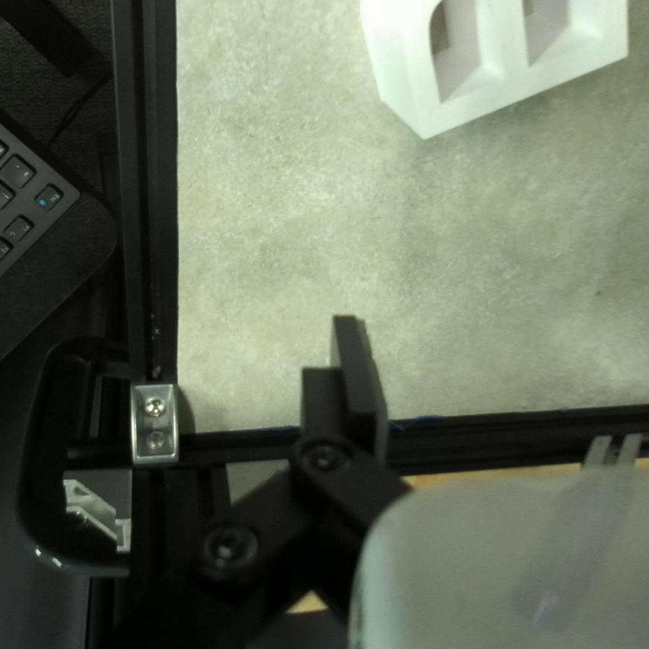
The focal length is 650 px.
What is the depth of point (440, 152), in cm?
24.0
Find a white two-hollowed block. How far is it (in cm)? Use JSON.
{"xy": [470, 50], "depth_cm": 19.7}
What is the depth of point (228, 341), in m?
0.273
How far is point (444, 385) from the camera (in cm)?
30.8
